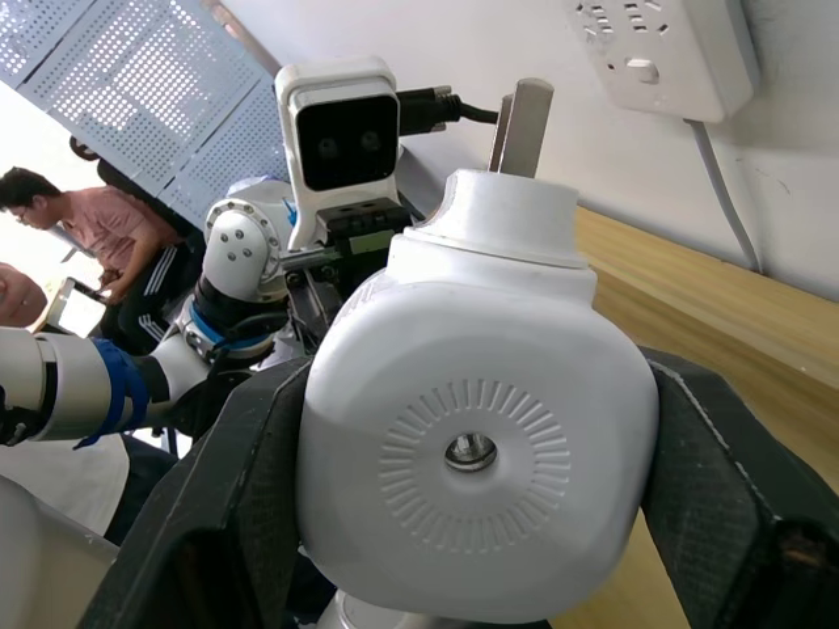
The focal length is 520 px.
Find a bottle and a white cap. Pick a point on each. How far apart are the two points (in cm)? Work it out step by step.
Bottle: pixel (481, 412), depth ~ 7.9 cm
White cap: pixel (493, 212), depth ~ 8.1 cm
Difference across the image ~ 3.1 cm
Depth difference = 8.1 - 7.9 = 0.2 cm
Straight-line distance = sqrt(difference across the image**2 + depth difference**2) = sqrt(3.1**2 + 0.2**2) = 3.1 cm
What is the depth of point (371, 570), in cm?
8.4
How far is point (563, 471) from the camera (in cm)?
8.0
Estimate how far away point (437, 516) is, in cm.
8.3
